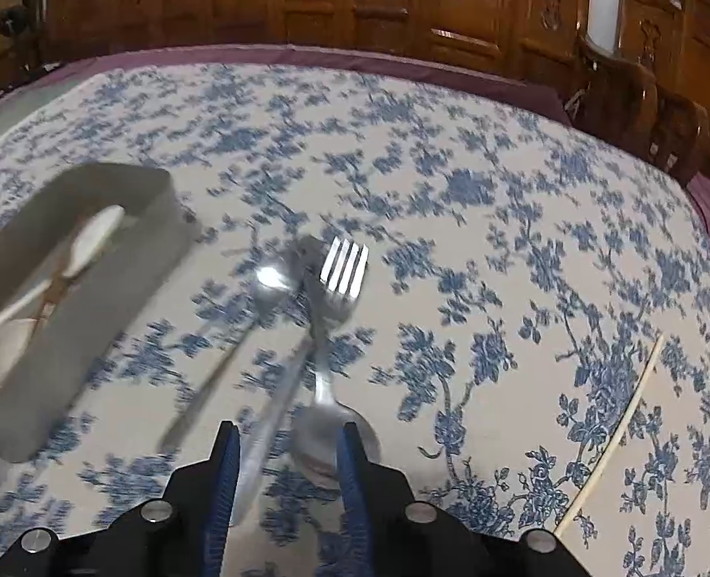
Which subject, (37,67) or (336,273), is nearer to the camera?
(336,273)

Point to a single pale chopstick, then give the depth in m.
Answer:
[624,422], 0.201 m

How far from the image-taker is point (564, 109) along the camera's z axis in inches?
34.78

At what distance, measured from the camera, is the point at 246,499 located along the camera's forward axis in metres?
0.161

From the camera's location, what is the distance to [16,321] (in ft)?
0.606

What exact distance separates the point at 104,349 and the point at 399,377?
172 millimetres

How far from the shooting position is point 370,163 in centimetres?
36.3

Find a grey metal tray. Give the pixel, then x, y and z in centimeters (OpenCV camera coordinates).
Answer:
(81,354), at (-15.0, 3.4, 18.4)

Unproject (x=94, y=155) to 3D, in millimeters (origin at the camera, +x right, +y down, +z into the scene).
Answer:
(-285, -162, 373)

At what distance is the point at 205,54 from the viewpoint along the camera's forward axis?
3.413 ft

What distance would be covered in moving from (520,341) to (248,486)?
0.180 meters

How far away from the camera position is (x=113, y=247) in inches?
7.60

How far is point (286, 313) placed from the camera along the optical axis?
0.778ft

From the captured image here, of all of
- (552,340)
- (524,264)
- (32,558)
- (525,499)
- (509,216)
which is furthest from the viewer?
(509,216)

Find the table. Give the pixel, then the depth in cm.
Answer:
(488,190), 35.3 cm

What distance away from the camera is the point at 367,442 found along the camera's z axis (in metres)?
0.185

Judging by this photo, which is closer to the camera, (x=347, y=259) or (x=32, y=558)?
(x=32, y=558)

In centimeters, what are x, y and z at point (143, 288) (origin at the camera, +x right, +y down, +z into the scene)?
(-13.2, -0.2, 22.9)

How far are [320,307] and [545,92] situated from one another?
1071 mm

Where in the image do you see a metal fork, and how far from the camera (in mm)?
[343,269], 266 mm

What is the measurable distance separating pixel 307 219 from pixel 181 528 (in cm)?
25.1
